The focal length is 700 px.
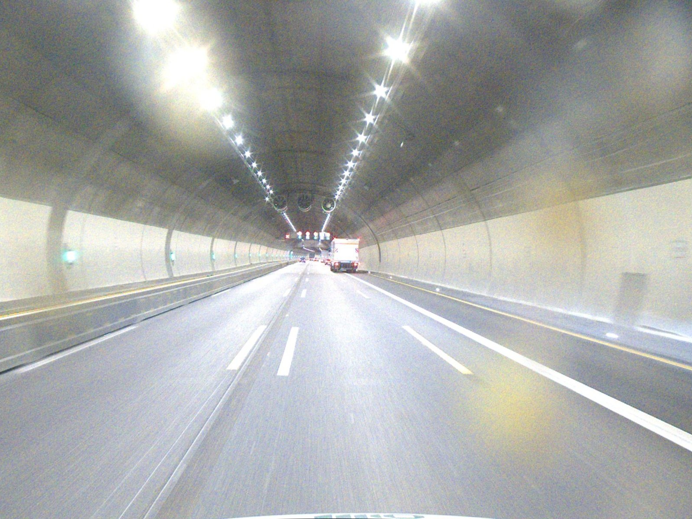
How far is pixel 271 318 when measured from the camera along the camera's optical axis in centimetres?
1717

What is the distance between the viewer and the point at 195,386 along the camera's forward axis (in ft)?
26.4

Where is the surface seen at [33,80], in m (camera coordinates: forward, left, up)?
(17.86, 8.07, 4.41)

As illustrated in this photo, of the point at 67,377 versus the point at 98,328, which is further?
the point at 98,328

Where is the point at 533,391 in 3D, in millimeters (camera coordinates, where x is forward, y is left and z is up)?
(8222, -2195, -1469)

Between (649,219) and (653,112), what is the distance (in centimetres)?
273

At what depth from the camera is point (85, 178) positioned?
26185 millimetres

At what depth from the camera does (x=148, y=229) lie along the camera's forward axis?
39.0 metres

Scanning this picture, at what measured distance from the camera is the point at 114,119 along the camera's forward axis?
2407 cm

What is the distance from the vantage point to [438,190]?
34508 millimetres

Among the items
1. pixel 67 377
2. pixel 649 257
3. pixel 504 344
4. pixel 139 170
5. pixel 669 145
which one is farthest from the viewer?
pixel 139 170

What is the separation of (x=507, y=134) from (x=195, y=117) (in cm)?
1456

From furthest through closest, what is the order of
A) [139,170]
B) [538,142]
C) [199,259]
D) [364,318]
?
[199,259] > [139,170] > [538,142] > [364,318]

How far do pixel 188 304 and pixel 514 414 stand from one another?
16.4 meters

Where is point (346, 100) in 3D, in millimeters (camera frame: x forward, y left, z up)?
(29550, 3, 6408)

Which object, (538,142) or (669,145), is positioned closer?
(669,145)

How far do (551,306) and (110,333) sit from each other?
43.4ft

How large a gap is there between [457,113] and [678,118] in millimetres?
10778

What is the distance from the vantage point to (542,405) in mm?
7388

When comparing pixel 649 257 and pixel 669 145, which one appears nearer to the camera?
pixel 669 145

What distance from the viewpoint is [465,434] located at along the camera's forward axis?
6.25 meters

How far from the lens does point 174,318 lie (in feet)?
55.5

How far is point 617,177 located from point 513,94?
3729 millimetres
